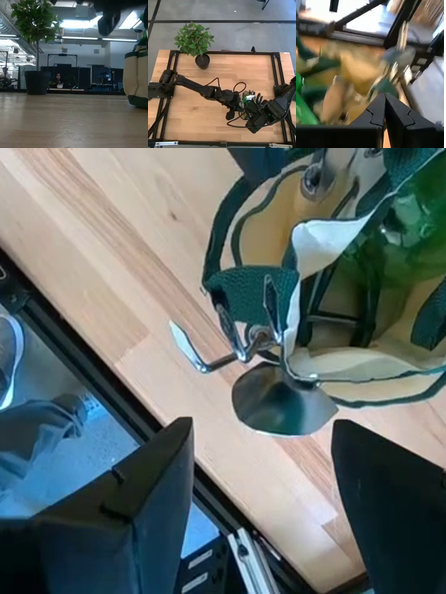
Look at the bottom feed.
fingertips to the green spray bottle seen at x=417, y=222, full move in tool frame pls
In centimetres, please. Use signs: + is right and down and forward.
(8.5, -5.4, 12.3)
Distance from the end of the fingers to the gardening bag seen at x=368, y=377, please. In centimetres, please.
9.6
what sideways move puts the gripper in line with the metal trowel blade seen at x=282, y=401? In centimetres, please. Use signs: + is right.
1.2
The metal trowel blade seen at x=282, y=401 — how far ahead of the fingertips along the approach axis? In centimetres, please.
6.2
